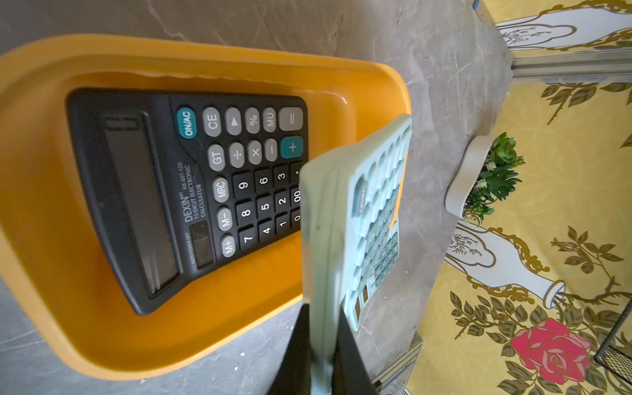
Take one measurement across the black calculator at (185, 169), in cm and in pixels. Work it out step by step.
True size ≈ 11.7 cm
Opposite edges: (181, 288), (188, 92)
Size in the image = √((188 − 181)² + (288 − 92)²) = 196 px
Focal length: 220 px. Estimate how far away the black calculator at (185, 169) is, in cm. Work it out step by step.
Depth = focal length × true size / size in the image = 220 × 11.7 / 196 = 13.1 cm
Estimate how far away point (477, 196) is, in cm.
42.1
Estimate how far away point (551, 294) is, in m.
0.479
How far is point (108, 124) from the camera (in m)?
0.101
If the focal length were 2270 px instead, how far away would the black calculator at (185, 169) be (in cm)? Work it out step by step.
Depth = focal length × true size / size in the image = 2270 × 11.7 / 196 = 135.5 cm
